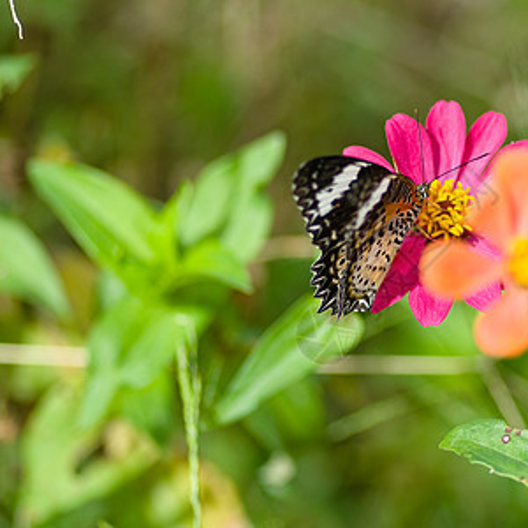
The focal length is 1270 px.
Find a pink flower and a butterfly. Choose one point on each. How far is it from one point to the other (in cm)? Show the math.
Pink flower: pixel (449, 189), depth: about 33.4 cm
Butterfly: pixel (354, 226), depth: about 31.1 cm
Difference in the image plane: about 2.6 cm
Depth difference = 33.4 - 31.1 = 2.3 cm
Total distance = sqrt(difference in the image plane^2 + depth difference^2) = sqrt(2.6^2 + 2.3^2) = 3.5 cm
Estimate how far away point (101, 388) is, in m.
0.42
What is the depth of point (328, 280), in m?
0.32
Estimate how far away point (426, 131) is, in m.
0.33
